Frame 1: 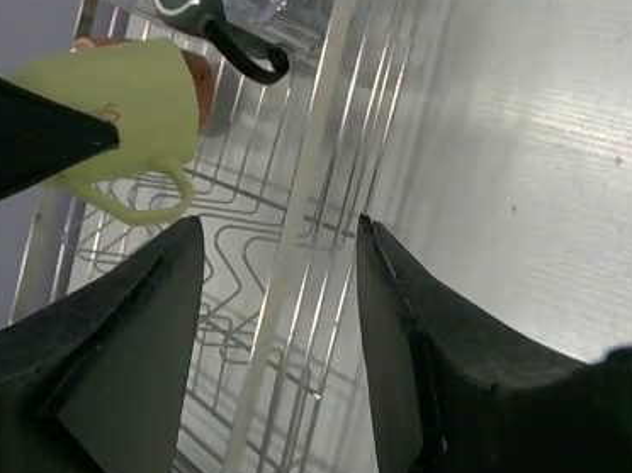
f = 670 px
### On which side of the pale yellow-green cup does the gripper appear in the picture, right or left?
right

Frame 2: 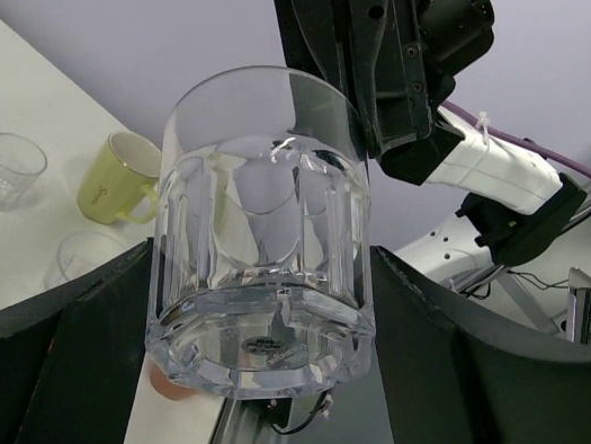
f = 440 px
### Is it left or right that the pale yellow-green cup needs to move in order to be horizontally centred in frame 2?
right

